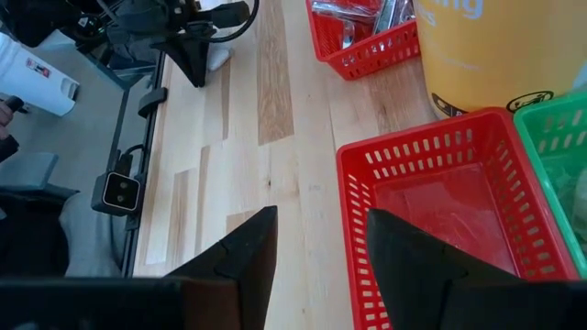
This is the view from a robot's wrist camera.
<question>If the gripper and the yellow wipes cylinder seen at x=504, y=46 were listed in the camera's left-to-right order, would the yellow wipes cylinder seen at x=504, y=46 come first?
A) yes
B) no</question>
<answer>B</answer>
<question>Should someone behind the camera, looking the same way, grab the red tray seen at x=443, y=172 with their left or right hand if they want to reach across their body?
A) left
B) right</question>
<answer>A</answer>
